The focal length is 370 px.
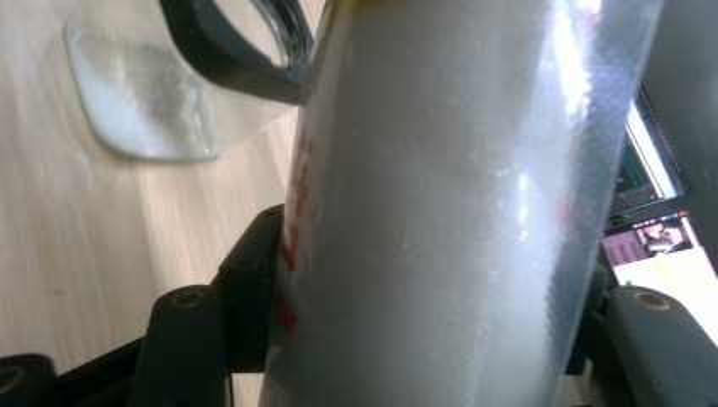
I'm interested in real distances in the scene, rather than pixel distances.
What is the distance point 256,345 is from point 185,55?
0.320ft

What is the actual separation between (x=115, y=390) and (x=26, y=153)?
4.81 inches

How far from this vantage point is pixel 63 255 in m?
0.133

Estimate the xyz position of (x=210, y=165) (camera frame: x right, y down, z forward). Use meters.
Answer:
(-0.082, -0.021, 0.204)

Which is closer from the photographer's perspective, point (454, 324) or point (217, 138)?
point (454, 324)

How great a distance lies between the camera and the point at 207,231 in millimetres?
186

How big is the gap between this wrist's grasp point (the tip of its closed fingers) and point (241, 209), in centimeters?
12.3

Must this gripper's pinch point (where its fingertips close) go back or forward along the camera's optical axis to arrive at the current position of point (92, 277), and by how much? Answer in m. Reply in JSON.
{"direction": "forward", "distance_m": 0.025}

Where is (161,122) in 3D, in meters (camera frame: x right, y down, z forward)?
(-0.101, -0.041, 0.188)

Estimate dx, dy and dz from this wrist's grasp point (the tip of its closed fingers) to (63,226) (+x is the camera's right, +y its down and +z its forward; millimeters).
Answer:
(-119, 2, 24)

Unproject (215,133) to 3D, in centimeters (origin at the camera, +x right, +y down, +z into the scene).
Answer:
(-8.4, -4.1, 21.6)

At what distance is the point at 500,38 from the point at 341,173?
3.2cm

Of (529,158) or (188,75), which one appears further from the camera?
(188,75)

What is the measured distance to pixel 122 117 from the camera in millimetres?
171

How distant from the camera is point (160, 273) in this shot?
15.9 cm

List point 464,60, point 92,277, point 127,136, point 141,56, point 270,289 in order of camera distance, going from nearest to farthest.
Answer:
point 464,60, point 270,289, point 92,277, point 127,136, point 141,56

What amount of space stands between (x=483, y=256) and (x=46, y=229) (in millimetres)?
151

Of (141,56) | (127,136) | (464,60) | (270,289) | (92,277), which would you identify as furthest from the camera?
(141,56)

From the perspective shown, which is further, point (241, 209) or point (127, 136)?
point (241, 209)

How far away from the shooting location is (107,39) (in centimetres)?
18.0

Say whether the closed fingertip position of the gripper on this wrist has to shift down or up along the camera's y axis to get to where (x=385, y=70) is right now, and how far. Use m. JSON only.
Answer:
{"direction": "up", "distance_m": 0.027}

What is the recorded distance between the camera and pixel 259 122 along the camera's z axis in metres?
0.252

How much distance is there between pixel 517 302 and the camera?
0.061 meters

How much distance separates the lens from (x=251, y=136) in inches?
9.42

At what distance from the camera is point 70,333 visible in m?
0.126

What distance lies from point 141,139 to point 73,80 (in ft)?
0.114
